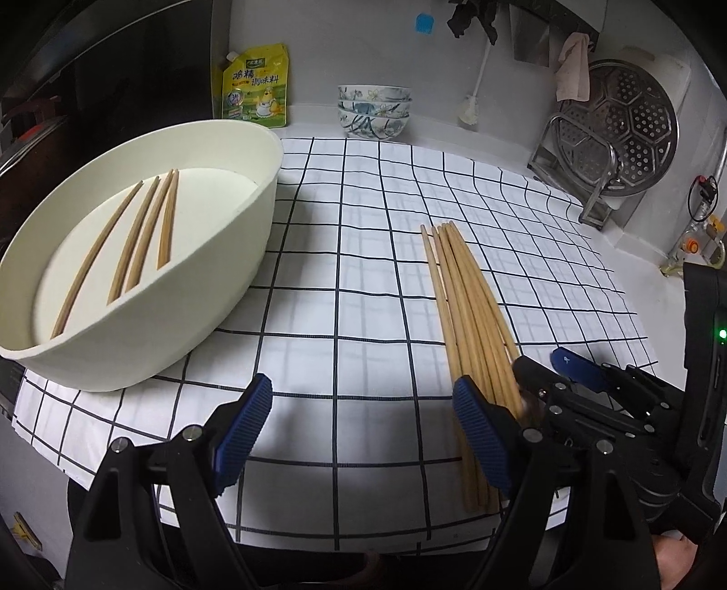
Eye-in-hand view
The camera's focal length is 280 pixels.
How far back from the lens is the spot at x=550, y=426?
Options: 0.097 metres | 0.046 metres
0.097 metres
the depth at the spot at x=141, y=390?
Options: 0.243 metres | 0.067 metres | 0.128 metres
0.128 metres
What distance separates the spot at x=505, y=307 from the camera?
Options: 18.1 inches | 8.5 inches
8.5 inches
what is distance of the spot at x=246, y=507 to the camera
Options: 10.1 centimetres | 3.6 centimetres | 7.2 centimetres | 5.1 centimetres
10.1 centimetres
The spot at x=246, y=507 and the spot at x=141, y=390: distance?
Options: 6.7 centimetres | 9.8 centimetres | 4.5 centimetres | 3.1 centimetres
9.8 centimetres
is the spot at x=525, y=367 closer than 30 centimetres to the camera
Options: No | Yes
Yes
